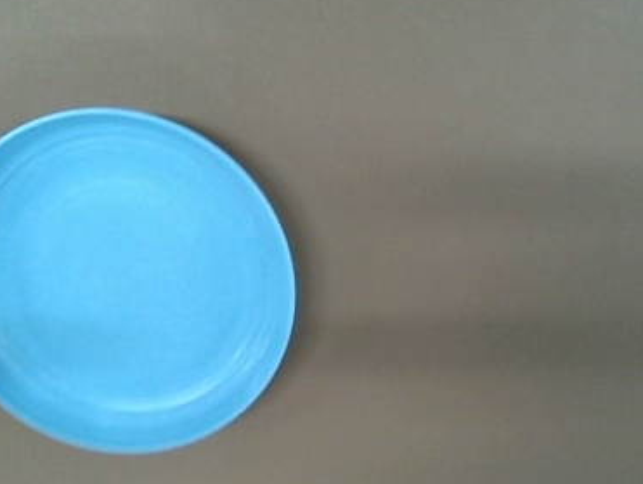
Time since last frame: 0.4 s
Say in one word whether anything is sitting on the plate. No
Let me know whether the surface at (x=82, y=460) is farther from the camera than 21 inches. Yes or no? No
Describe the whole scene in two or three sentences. A round, empty blue plate rests on a plain brownish-grey surface. It sits at the left of the view and is partly cut off by the edge. The rest of the surface is bare, with soft shadows across it.
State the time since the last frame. 0.4 s
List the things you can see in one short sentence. There is a blue plate on a brownish-grey surface.
